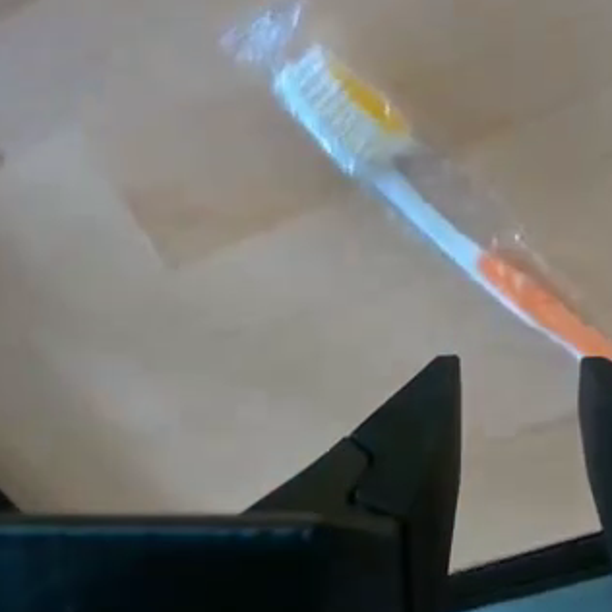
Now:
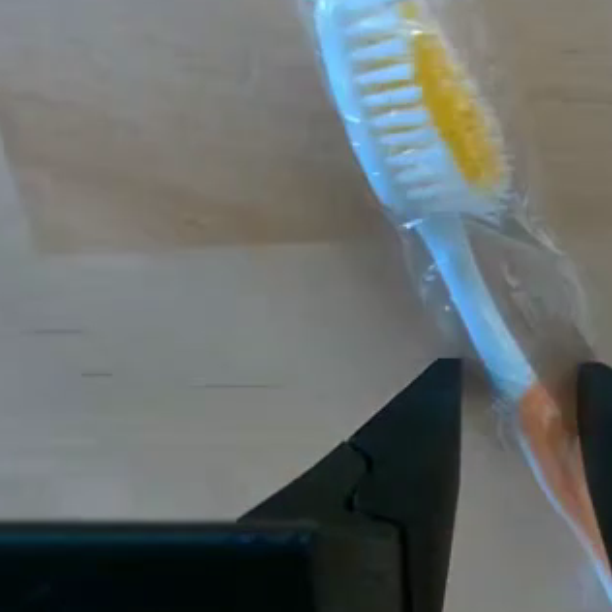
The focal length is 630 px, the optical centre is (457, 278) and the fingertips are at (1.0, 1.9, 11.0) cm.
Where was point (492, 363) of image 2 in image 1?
[449, 247]
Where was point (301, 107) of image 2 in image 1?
[288, 138]
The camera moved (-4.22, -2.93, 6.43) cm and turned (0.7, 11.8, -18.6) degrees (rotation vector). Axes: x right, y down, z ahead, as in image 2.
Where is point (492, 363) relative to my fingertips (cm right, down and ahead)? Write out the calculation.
Match in image 1: (449, 247)
Lens distortion: small
With the camera's turn undone = (449, 247) rotated by (-0.7, -11.8, 18.6) degrees = (329, 232)
Disparity in x = 329 − 492 = -163 px
Pixels from centre = 329 − 457 = -128 px
Depth = (focal length × move right − pixels from centre × move ahead) / disparity = (630 × (-4.22) − (-128) × 6.43) / (-163) = (-2658.6 − (-823.04)) / (-163) = -1835.56 / (-163) = 11.3 cm
Right of the camera = (x − centre x) × depth / focal length = (492 − 457) × 11.3 / 630 = 0.6 cm
Down from the camera = (y − centre y) × depth / focal length = (363 − 278) × 11.3 / 630 = 1.5 cm
From the fingertips = (right, down, depth) − fingertips = (0.6, 1.5, 11.3) − (1.0, 1.9, 11.0) = (-0.4, -0.4, 0.3) cm
Between the fingers? yes
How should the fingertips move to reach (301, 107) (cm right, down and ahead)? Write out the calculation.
Match in image 1: (288, 138)
Lens distortion: small
With the camera's turn undone = (288, 138) rotated by (-0.7, -11.8, 18.6) degrees = (200, 65)
Disparity in x = 200 − 301 = -101 px
Pixels from centre = 200 − 457 = -257 px
Depth = (focal length × move right − pixels from centre × move ahead) / disparity = (630 × (-4.22) − (-257) × 6.43) / (-101) = (-2658.6 − (-1652.51)) / (-101) = -1006.09 / (-101) = 10.0 cm
Right of the camera = (x − centre x) × depth / focal length = (301 − 457) × 10.0 / 630 = -2.5 cm
Down from the camera = (y − centre y) × depth / focal length = (107 − 278) × 10.0 / 630 = -2.7 cm
From the fingertips = (right, down, depth) − fingertips = (-2.5, -2.7, 10.0) − (1.0, 1.9, 11.0) = (-3.5, -4.6, -1.0) cm
Between the fingers? no
